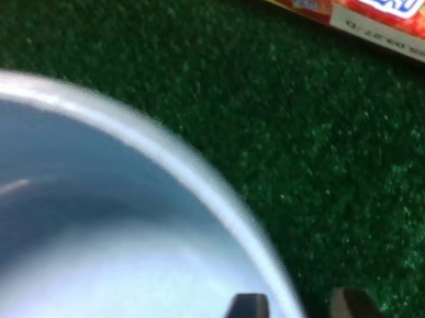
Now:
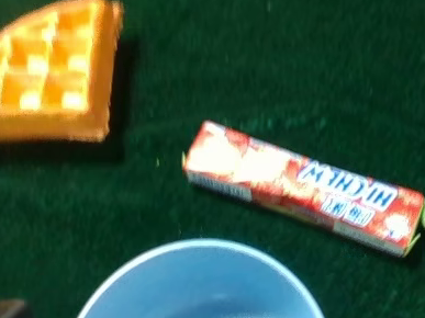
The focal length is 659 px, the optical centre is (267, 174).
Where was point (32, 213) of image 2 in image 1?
out of view
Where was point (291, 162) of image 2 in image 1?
out of view
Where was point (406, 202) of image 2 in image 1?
out of view
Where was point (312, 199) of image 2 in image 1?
out of view
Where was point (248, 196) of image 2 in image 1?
out of view
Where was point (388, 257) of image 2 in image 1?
out of view
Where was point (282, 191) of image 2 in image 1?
out of view
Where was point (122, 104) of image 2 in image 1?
out of view
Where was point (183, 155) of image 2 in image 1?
out of view
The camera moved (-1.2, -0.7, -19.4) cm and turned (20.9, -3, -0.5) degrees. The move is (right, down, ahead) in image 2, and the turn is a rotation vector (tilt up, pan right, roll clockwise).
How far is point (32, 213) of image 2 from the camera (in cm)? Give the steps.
Match in image 1: out of view, so can't triangulate
Depth by eye ~ 36.9 cm
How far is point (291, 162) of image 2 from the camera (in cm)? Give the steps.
Match in image 1: out of view, so can't triangulate
Depth by eye ~ 35.0 cm
